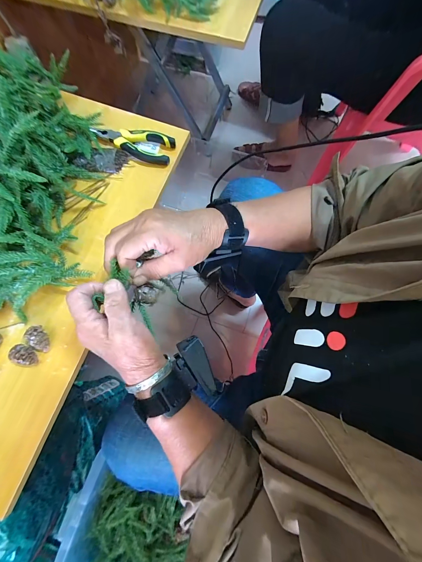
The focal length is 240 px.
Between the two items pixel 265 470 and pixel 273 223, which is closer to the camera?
pixel 265 470

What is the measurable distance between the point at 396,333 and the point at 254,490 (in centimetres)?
20.4

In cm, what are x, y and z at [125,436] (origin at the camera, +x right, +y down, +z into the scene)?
(-11.6, 21.2, 32.7)

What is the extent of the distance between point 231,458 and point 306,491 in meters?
0.110

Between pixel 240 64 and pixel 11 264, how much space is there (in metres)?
1.188

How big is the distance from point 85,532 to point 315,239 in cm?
75.2

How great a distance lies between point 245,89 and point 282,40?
51.7cm

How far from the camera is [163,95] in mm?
1066

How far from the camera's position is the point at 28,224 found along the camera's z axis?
320 millimetres

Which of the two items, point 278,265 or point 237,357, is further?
point 237,357

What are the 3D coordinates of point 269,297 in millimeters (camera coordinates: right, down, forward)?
(112, 31, 458)

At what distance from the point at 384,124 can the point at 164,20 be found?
0.577m

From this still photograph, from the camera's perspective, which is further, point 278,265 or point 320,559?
point 278,265

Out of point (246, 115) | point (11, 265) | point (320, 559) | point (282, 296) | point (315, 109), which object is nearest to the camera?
point (320, 559)

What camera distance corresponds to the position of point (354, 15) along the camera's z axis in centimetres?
62.4

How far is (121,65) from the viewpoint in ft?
3.139

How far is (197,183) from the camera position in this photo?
0.970 m

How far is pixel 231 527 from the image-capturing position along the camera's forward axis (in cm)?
21.6

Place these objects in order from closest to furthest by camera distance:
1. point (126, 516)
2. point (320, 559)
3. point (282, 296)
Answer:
point (320, 559) → point (282, 296) → point (126, 516)

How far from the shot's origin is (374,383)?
161 millimetres

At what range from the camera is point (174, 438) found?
243 millimetres

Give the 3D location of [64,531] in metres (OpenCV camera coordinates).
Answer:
(-0.282, 0.481, 0.461)

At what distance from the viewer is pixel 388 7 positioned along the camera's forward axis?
2.085ft
